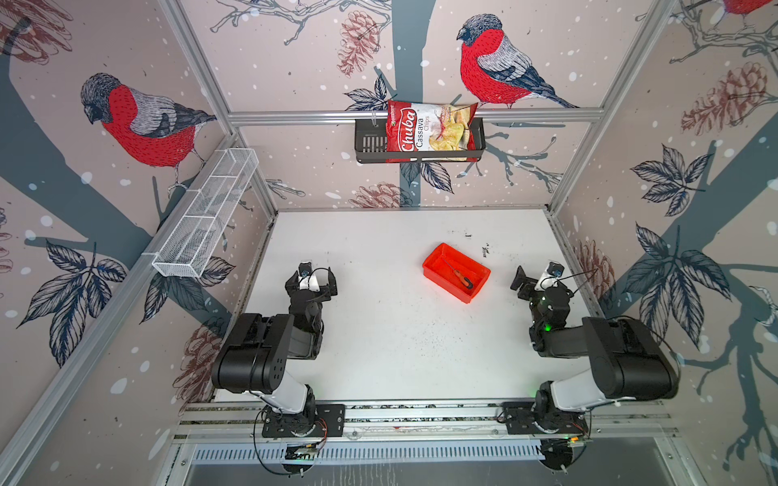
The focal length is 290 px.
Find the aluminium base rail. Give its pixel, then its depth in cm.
(383, 422), 75.9 cm
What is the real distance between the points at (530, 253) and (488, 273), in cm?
22.5
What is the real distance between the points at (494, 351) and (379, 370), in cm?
35.0
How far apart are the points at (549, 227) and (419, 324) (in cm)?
67.2
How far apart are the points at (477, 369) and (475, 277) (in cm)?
29.5
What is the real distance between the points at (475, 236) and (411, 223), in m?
0.259
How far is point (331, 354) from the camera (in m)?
0.880
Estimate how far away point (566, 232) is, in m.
1.194
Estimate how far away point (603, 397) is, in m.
0.490
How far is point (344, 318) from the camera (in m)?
0.920
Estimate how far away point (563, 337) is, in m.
0.635
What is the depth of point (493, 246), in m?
1.107
